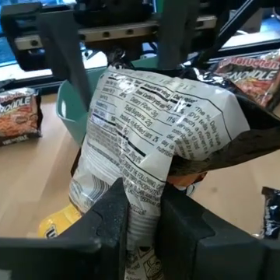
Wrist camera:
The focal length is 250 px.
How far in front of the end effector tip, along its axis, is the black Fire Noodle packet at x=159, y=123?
0.7 centimetres

